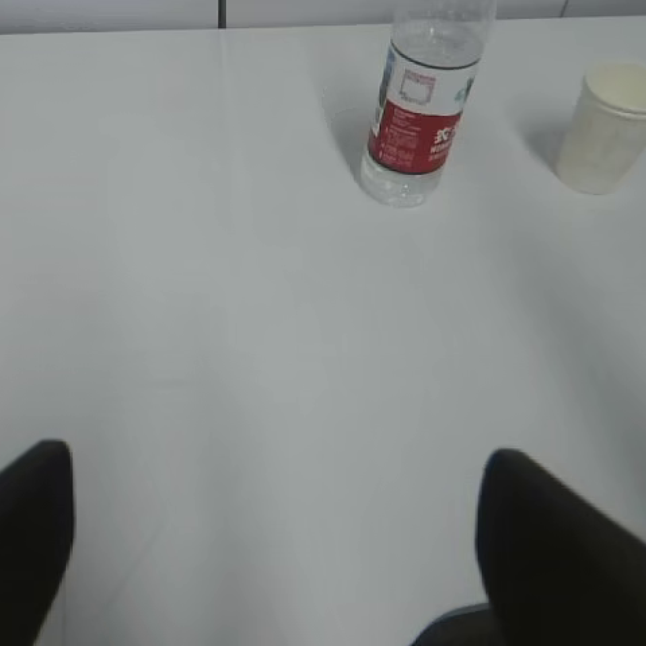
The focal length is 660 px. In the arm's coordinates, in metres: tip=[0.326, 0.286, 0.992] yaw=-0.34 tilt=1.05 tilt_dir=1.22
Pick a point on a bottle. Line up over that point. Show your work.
Bottle: pixel (415, 116)
Spot straight below the gripper: below the image
Error right in the image ≈ 0.095 m
Error up in the image ≈ 0.325 m
Image right, in the arm's axes = (cos(yaw), sin(yaw)) = (cos(-0.34), sin(-0.34)) = (0.943, -0.333)
Image up, in the arm's axes = (-sin(yaw), cos(yaw)) = (0.333, 0.943)
Move = error right × image right + error up × image up = 0.095 × (0.943, -0.333) + 0.325 × (0.333, 0.943) = (0.198, 0.275) m
Target = tip + move = (0.326, 0.286) + (0.198, 0.275) = (0.524, 0.561) m
Length of the move = √(0.198² + 0.275²) = 0.339 m
Lined up to begin with (within 0.02 m)? 0.339 ≥ 0.02, so no
